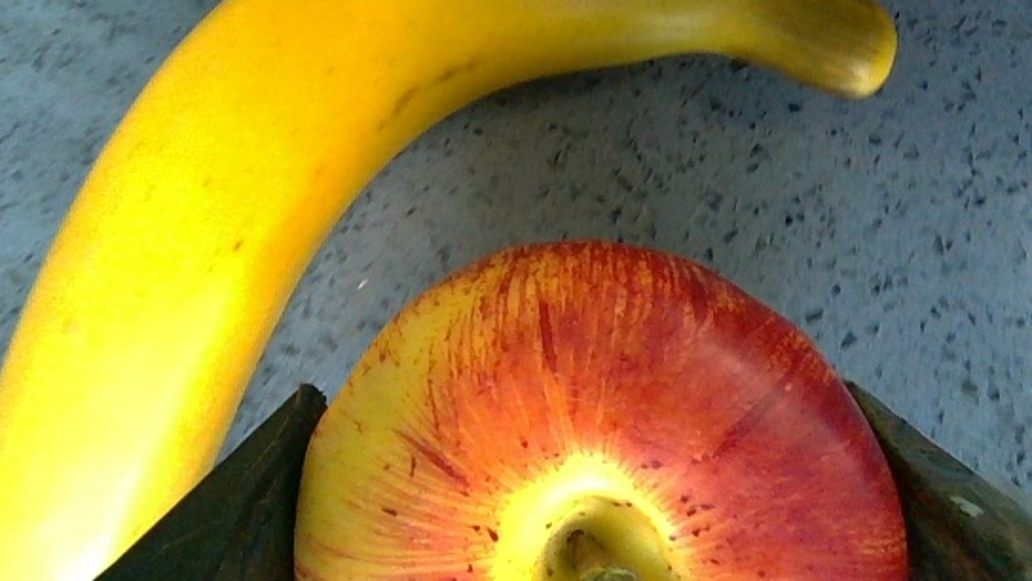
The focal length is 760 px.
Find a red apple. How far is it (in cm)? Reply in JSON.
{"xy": [590, 477], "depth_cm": 7.2}
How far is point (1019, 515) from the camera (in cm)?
6.8
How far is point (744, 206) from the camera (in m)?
0.145
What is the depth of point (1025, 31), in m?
0.141
